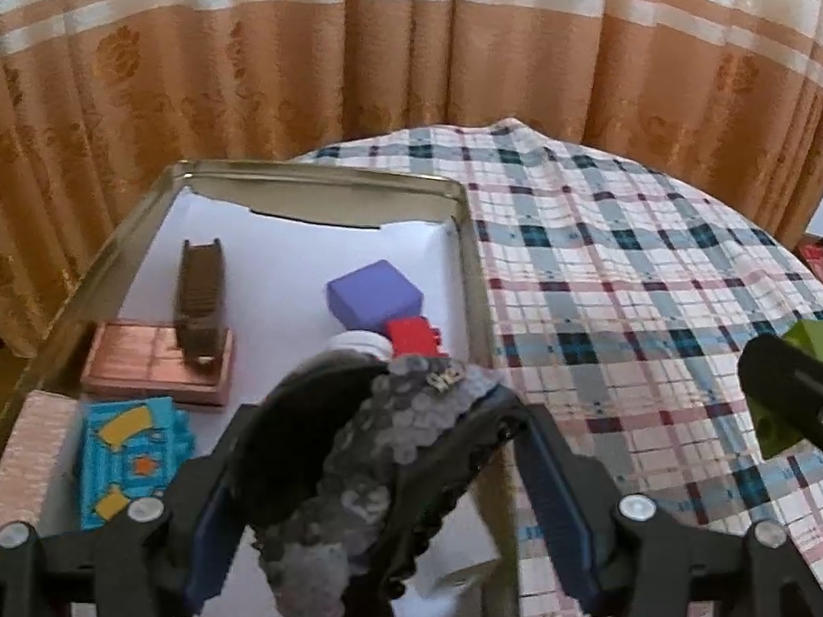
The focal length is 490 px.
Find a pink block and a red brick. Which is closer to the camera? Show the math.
Pink block: pixel (25, 462), depth ~ 13.2 cm
Red brick: pixel (415, 336), depth ~ 21.8 cm
Compare the depths: 13.2 < 21.8
Answer: pink block
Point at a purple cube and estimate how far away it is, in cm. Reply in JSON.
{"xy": [374, 292], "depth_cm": 25.4}
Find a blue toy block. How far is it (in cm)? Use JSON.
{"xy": [132, 455], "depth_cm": 15.6}
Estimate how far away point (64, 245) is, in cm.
70.1
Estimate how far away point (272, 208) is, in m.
0.320
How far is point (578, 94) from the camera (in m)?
0.546
